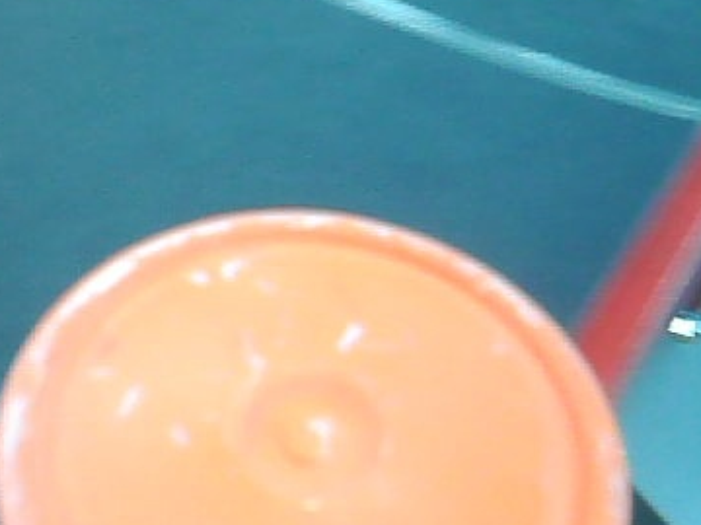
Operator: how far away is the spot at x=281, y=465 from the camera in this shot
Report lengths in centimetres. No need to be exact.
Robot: About 8 centimetres
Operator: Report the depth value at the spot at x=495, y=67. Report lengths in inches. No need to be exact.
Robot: About 29 inches
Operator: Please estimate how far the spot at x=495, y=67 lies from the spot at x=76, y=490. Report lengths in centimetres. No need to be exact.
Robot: About 69 centimetres
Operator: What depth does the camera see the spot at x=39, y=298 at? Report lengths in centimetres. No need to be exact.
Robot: About 54 centimetres
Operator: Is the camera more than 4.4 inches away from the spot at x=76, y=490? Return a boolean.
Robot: False
